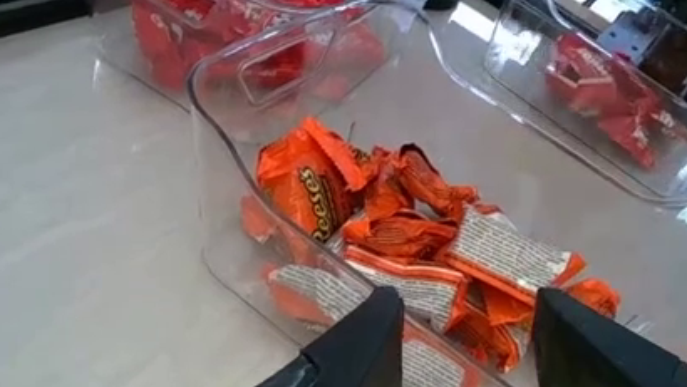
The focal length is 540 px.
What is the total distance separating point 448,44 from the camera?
53.5 cm

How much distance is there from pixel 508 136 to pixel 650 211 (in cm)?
13.7

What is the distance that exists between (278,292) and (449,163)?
19.3 centimetres

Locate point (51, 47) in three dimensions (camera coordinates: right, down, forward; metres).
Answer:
(-0.189, -0.094, 0.379)

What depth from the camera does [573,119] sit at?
18.41 inches

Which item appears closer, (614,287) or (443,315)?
(443,315)

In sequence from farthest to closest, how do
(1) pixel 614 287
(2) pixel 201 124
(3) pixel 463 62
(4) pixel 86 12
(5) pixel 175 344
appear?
(3) pixel 463 62
(4) pixel 86 12
(1) pixel 614 287
(5) pixel 175 344
(2) pixel 201 124

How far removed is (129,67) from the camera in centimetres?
37.8

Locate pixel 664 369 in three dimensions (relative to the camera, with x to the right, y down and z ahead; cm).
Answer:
(4.1, 2.3, 6.4)

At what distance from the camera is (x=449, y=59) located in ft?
1.690

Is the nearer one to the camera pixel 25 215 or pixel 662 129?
pixel 25 215

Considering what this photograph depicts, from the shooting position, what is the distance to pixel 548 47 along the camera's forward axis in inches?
18.18

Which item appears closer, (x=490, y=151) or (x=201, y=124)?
(x=201, y=124)

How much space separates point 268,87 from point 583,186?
271mm

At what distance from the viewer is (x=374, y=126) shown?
41.2 cm

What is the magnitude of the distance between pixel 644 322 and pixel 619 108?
0.189 m

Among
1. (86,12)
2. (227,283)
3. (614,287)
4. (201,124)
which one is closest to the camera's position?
(201,124)

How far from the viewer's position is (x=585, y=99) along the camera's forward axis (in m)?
0.455

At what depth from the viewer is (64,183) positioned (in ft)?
1.011

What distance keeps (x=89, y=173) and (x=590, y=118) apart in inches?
15.27

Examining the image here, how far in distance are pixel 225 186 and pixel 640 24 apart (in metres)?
0.569

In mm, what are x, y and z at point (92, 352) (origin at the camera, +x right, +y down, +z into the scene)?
(-110, 71, 248)

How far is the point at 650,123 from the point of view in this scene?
43.0 centimetres
